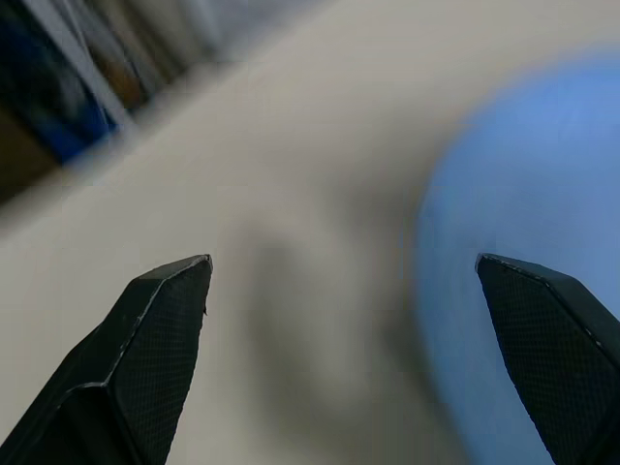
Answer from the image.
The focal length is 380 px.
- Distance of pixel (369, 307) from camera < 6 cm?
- no
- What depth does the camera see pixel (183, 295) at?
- ~8.3 cm
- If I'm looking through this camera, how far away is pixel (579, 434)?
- ~6.3 cm
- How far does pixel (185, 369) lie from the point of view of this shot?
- ~8.2 cm
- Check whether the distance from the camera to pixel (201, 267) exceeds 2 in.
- yes
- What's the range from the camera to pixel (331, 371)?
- ~11.9 cm
